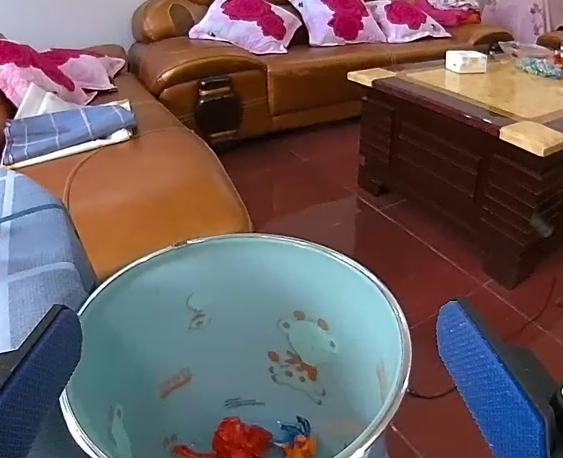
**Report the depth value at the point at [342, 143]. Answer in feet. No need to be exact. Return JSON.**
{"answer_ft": 7}

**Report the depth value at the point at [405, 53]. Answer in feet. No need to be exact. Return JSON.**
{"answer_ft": 7}

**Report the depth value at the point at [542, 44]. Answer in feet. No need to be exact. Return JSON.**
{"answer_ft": 8}

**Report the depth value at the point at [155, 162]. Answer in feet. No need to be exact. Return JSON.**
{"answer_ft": 3}

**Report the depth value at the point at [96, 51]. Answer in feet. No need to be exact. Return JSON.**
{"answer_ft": 7}

